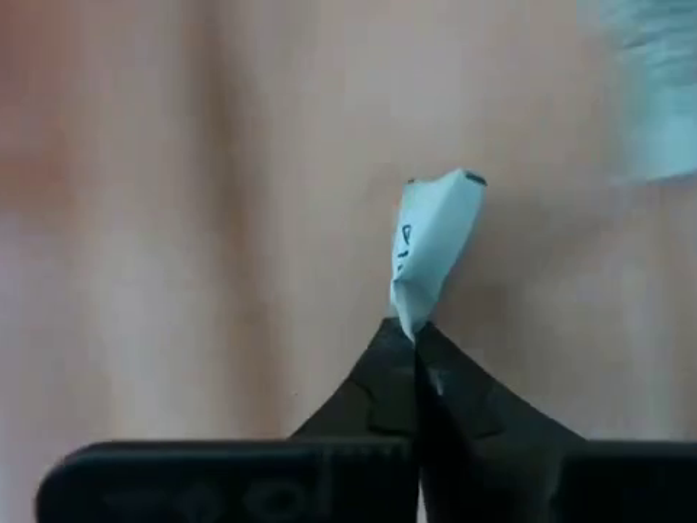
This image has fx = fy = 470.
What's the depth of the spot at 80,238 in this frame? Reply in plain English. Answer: The spot at 80,238 sits 132 mm from the camera.
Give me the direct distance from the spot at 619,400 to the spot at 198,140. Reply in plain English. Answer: As the crow flies, the spot at 619,400 to the spot at 198,140 is 126 mm.
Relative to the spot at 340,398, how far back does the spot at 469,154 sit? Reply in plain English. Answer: The spot at 469,154 sits deeper in the scene than the spot at 340,398, by 48 mm.
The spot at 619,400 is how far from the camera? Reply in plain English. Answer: From the viewpoint of this photo, the spot at 619,400 is 111 mm away.
